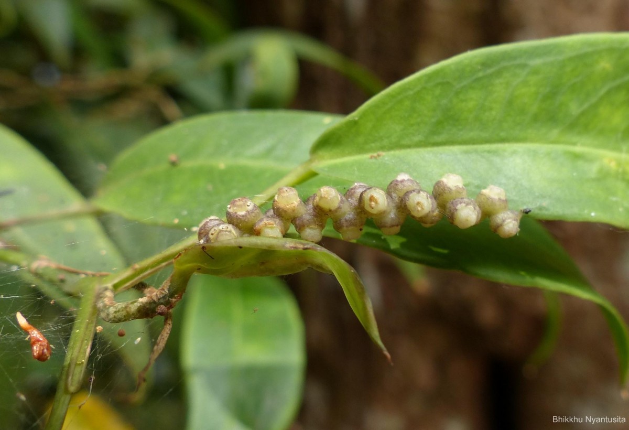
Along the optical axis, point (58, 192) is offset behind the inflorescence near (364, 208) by 5.0 cm.
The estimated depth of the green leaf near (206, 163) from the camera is 12.0 cm.
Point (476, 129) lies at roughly 9.8 cm from the camera.
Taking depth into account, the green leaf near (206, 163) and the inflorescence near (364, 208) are 4.1 cm apart.
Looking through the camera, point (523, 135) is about 9.8 cm away.
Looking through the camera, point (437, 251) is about 9.4 cm away.
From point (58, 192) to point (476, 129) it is 8.2 cm.
